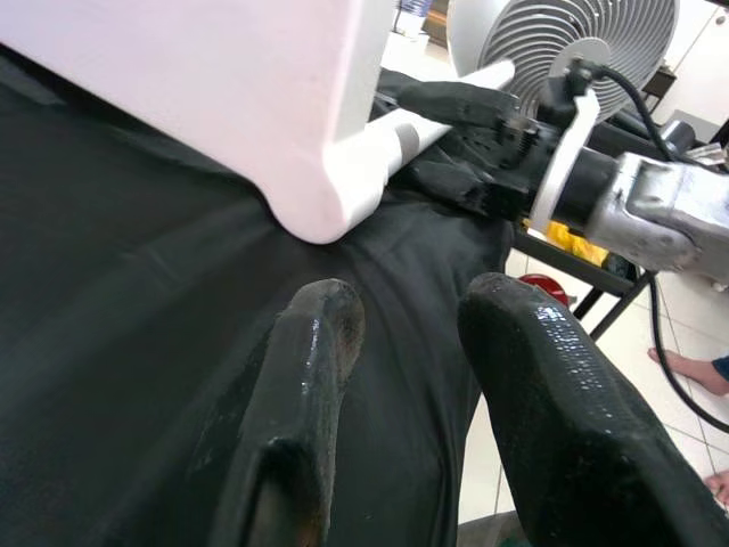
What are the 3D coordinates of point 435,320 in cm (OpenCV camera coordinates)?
(3.4, 2.6, 23.2)

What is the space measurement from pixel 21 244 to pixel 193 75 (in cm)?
11.0

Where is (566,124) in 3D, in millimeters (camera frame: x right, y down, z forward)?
(125, -90, 291)

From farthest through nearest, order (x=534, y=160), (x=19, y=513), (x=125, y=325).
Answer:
(x=534, y=160) → (x=125, y=325) → (x=19, y=513)

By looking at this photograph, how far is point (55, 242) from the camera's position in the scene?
188 millimetres

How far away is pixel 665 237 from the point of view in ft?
0.844

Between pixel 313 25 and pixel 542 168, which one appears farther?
pixel 542 168

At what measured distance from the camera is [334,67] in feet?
0.660

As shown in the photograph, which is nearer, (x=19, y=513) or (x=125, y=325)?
(x=19, y=513)

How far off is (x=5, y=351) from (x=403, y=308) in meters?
0.158

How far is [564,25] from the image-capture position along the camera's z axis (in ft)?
1.733

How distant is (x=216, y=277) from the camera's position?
20.3 centimetres

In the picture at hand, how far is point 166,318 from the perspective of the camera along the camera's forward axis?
17.6cm

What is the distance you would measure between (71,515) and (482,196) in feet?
0.901

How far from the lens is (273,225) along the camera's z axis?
0.804 feet

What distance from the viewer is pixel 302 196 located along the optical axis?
24.0 cm

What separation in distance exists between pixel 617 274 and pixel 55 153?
1.070 metres

